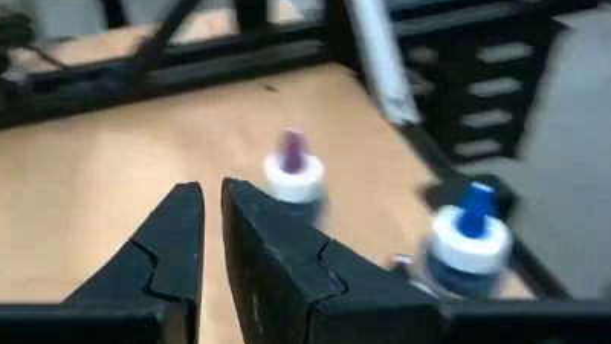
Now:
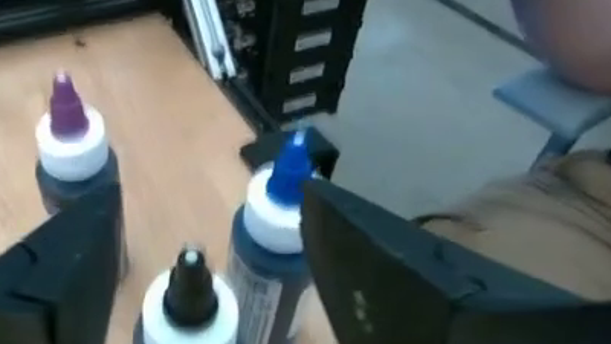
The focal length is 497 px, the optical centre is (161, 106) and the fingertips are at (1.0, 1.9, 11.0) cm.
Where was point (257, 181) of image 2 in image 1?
[441, 219]
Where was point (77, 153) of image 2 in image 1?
[301, 183]
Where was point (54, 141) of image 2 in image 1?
[280, 172]
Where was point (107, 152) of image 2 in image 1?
[325, 184]
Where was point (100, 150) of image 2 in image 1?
[320, 182]
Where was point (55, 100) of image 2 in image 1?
[282, 148]
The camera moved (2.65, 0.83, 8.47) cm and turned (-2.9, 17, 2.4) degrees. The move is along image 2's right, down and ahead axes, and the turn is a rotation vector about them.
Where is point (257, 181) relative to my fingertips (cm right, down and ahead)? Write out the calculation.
Match in image 1: (441, 219)
Lens distortion: small, but the shift is too small to rely on once the turn is undone
Depth by eye ≈ 17.3 cm
Right of the camera = (x - centre x) · depth / focal length = (257 - 161) · 17.3 / 497 = 3.3 cm
Down from the camera = (y - centre y) · depth / focal length = (181 - 106) · 17.3 / 497 = 2.6 cm
From the fingertips = (right, down, depth) - fingertips = (3.3, 2.6, 17.3) - (1.0, 1.9, 11.0) = (2.3, 0.7, 6.3) cm
Would closing now pinch that exact spot? no
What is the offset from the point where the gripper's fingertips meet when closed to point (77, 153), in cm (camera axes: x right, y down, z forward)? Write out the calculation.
Match in image 1: (301, 183)
Lens distortion: small
With the camera's turn undone = (301, 183) rotated by (2.9, -17, -2.4) degrees = (152, 152)
Shift in x = 152 - 77 = 75 px
Pixels from centre = 152 - 161 = -9 px
Depth = (focal length · move right - pixels from centre · move ahead) / shift = (497 · 2.65 - (-9) · 8.47) / 75 = (1317.05 - (-76.23)) / 75 = 1393.28 / 75 = 18.6 cm
Right of the camera = (x - centre x) · depth / focal length = (77 - 161) · 18.6 / 497 = -3.1 cm
Down from the camera = (y - centre y) · depth / focal length = (153 - 106) · 18.6 / 497 = 1.8 cm
From the fingertips = (right, down, depth) - fingertips = (-3.1, 1.8, 18.6) - (1.0, 1.9, 11.0) = (-4.1, -0.1, 7.6) cm
Would closing now pinch that exact spot? no
